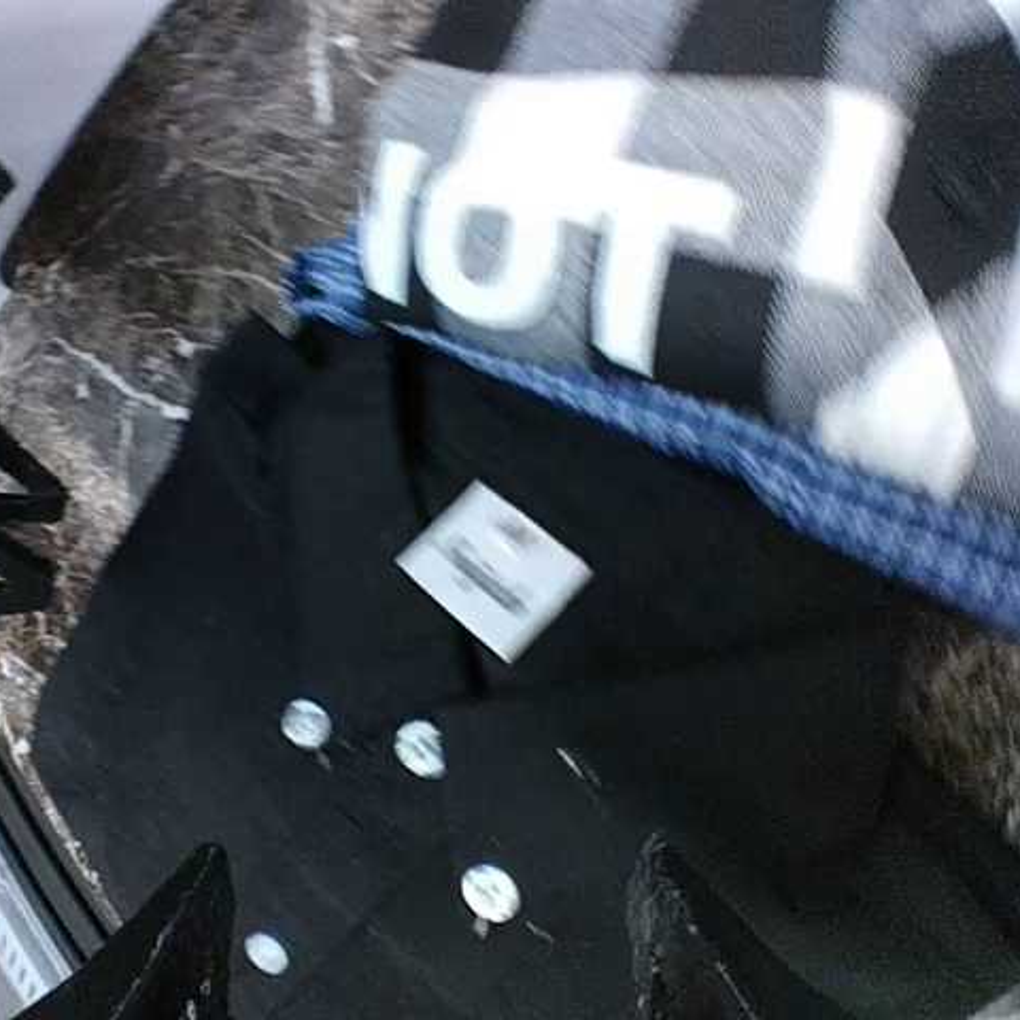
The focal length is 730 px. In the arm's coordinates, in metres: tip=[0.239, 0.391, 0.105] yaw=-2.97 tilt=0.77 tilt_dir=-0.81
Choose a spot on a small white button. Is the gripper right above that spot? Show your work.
Small white button: pixel (417, 744)
Spot straight below the gripper: (554, 805)
Error right in the image ≈ -0.034 m
Error up in the image ≈ 0.010 m
Image right, in the arm's axes = (cos(yaw), sin(yaw)) = (cos(-2.97), sin(-2.97)) = (-0.985, -0.171)
Image up, in the arm's axes = (-sin(yaw), cos(yaw)) = (0.171, -0.985)
Move = error right · image right + error up · image up = -0.034 · (-0.985, -0.171) + 0.010 · (0.171, -0.985) = (0.035, -0.004) m
Target = tip + move = (0.239, 0.391) + (0.035, -0.004) = (0.274, 0.387) m
Length of the move = √(0.035² + (-0.004)²) = 0.035 m
Lined up (within 0.02 m)? 0.035 ≥ 0.02, so no
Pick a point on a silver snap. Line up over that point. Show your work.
Silver snap: pixel (487, 891)
Spot straight below the gripper: (554, 805)
Error right in the image ≈ -0.016 m
Error up in the image ≈ -0.022 m
Image right, in the arm's axes = (cos(yaw), sin(yaw)) = (cos(-2.97), sin(-2.97)) = (-0.985, -0.171)
Image up, in the arm's axes = (-sin(yaw), cos(yaw)) = (0.171, -0.985)
Move = error right · image right + error up · image up = -0.016 · (-0.985, -0.171) + (-0.022) · (0.171, -0.985) = (0.012, 0.024) m
Target = tip + move = (0.239, 0.391) + (0.012, 0.024) = (0.251, 0.415) m
Length of the move = √(0.012² + 0.024²) = 0.027 m
Lined up before the move (within 0.02 m)? 0.027 ≥ 0.02, so no
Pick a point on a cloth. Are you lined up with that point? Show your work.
Cloth: pixel (706, 700)
Spot straight below the gripper: (554, 805)
Error right in the image ≈ 0.030 m
Error up in the image ≈ 0.021 m
Image right, in the arm's axes = (cos(yaw), sin(yaw)) = (cos(-2.97), sin(-2.97)) = (-0.985, -0.171)
Image up, in the arm's axes = (-sin(yaw), cos(yaw)) = (0.171, -0.985)
Move = error right · image right + error up · image up = 0.030 · (-0.985, -0.171) + 0.021 · (0.171, -0.985) = (-0.026, -0.026) m
Target = tip + move = (0.239, 0.391) + (-0.026, -0.026) = (0.213, 0.365) m
Length of the move = √((-0.026)² + (-0.026)²) = 0.037 m
Lined up (within 0.02 m)? 0.037 ≥ 0.02, so no
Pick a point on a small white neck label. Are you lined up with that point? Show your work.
Small white neck label: pixel (483, 562)
Spot straight below the gripper: (554, 805)
Error right in the image ≈ -0.018 m
Error up in the image ≈ 0.051 m
Image right, in the arm's axes = (cos(yaw), sin(yaw)) = (cos(-2.97), sin(-2.97)) = (-0.985, -0.171)
Image up, in the arm's axes = (-sin(yaw), cos(yaw)) = (0.171, -0.985)
Move = error right · image right + error up · image up = -0.018 · (-0.985, -0.171) + 0.051 · (0.171, -0.985) = (0.026, -0.047) m
Target = tip + move = (0.239, 0.391) + (0.026, -0.047) = (0.265, 0.344) m
Length of the move = √(0.026² + (-0.047)²) = 0.054 m
Lined up (within 0.02 m)? 0.054 ≥ 0.02, so no
